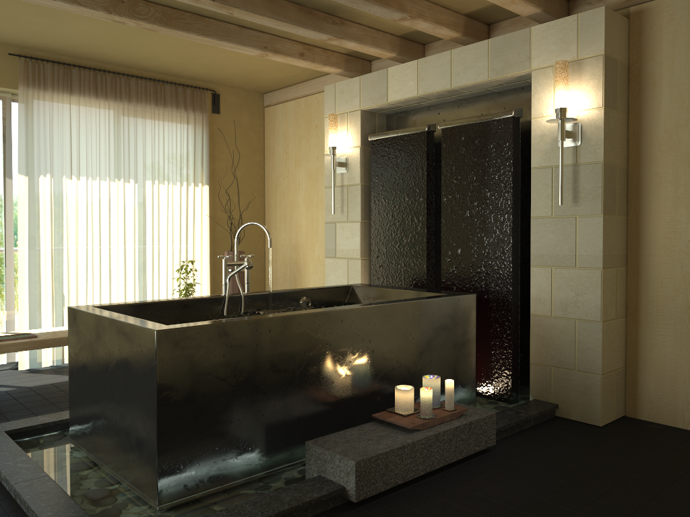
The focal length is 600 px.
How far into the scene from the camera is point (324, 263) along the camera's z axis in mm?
5800

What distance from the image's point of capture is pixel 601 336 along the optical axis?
11.4ft

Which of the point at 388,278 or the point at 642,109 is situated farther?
the point at 388,278

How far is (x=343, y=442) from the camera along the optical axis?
2.66 meters

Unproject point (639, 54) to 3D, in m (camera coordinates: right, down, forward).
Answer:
(1.77, -1.17, 3.59)

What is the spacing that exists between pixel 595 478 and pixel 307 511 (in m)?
1.35

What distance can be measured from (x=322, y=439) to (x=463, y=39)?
117 inches

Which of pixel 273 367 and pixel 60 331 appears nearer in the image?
pixel 273 367

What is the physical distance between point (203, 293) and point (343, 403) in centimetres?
330

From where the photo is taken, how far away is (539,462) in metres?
2.95

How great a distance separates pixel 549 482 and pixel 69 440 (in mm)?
2479

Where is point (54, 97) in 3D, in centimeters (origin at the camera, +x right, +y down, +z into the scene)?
(-245, -128, 503)

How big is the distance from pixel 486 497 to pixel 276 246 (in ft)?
13.8

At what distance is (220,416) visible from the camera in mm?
2557

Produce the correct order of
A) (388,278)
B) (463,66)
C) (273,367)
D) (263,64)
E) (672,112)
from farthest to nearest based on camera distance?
(263,64) > (388,278) > (463,66) > (672,112) > (273,367)

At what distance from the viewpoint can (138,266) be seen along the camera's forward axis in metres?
5.55

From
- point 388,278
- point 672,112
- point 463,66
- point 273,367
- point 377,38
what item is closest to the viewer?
point 273,367

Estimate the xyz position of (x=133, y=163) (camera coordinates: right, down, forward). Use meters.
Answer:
(-1.95, -0.79, 5.50)

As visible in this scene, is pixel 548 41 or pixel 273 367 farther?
pixel 548 41

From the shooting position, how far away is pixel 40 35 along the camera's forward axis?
4.58 m

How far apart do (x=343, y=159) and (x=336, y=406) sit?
2580 mm

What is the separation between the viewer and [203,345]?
2.50 metres

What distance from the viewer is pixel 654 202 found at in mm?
3539
